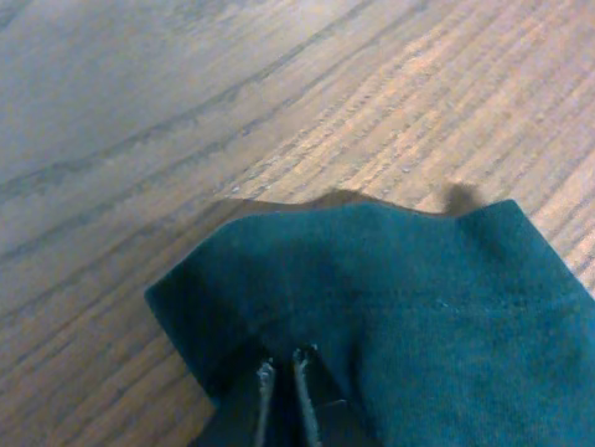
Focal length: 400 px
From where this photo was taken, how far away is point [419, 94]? 12.5 centimetres.
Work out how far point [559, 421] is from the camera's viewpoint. About 10.2 centimetres from the camera.
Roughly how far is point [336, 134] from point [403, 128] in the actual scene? About 2.0 centimetres.
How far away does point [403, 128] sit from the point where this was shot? Roughly 12.2 centimetres from the viewpoint.
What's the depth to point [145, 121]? 11.6 centimetres from the camera.
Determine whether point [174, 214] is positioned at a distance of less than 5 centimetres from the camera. no
